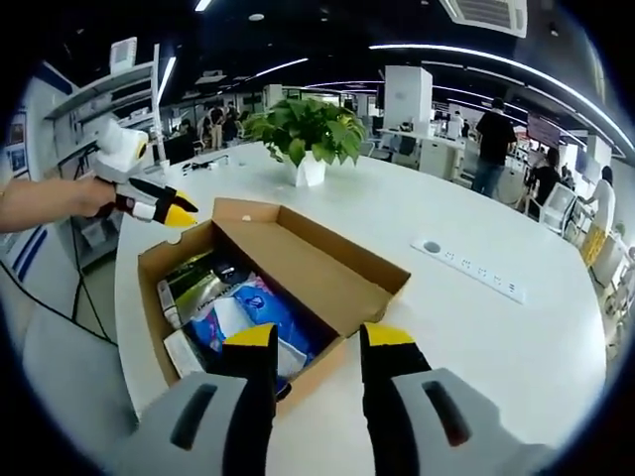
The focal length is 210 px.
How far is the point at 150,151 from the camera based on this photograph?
1.50m

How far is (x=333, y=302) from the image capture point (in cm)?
21.3

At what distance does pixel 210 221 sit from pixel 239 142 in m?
5.38

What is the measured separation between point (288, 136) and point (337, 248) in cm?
39.8

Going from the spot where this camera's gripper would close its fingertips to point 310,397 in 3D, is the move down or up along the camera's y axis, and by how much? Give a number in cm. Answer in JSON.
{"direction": "down", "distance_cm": 12.7}

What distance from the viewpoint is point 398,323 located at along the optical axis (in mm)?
261

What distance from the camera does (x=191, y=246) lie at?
31.5 centimetres

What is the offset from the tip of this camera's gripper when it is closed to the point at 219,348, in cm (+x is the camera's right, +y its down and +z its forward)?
(-10.3, 5.2, 3.1)

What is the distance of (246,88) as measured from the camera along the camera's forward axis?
5299mm

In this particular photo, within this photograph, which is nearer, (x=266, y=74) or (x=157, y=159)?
(x=157, y=159)

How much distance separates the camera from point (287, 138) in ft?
1.87

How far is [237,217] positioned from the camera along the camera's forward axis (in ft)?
1.23

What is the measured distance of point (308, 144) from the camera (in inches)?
22.29

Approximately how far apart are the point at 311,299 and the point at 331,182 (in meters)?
0.57

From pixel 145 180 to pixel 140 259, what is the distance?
4.88 inches

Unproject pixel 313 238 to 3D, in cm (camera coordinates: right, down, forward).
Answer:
(-0.8, 0.8, 38.6)

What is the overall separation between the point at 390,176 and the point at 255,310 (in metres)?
0.79

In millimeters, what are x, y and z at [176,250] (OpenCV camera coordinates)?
(-238, 27, 294)

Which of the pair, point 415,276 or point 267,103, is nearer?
point 415,276

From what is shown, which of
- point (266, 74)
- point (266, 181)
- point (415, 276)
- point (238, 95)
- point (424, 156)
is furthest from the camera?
point (238, 95)

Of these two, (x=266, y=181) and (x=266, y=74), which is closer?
(x=266, y=181)

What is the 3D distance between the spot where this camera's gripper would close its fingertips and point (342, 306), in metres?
0.09

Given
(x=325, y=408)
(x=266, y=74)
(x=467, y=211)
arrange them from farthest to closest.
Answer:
1. (x=266, y=74)
2. (x=467, y=211)
3. (x=325, y=408)

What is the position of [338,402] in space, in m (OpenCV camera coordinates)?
(0.024, 0.186, 0.175)

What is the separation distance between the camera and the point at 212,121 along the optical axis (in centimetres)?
463.5

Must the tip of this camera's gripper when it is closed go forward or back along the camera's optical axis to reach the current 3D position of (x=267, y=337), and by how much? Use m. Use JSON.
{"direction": "back", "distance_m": 0.036}

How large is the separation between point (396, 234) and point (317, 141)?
1.120 feet
